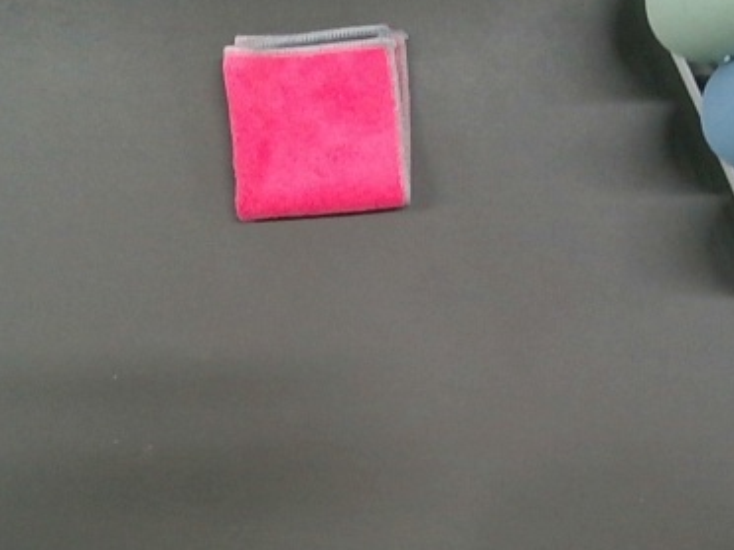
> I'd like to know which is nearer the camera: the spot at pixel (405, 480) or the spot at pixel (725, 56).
The spot at pixel (725, 56).
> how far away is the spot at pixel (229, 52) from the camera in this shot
Approximately 519 millimeters.
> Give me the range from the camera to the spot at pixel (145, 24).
Approximately 536 millimeters.
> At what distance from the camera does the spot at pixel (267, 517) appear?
Approximately 589 millimeters.
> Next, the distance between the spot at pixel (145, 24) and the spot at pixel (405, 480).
Approximately 379 millimeters.
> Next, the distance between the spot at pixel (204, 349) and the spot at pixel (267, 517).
Approximately 143 millimeters.
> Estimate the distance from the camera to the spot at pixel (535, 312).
Approximately 557 millimeters.
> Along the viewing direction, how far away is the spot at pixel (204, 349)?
Approximately 570 millimeters.
